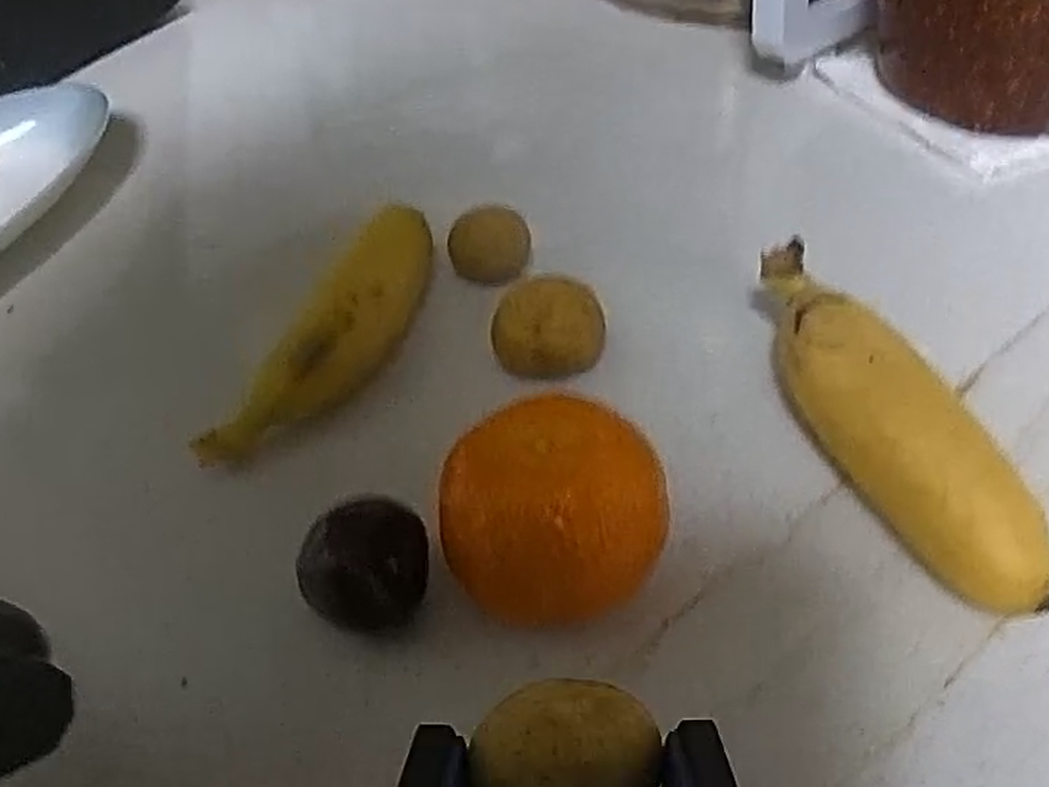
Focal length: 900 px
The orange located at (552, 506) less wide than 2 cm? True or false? False
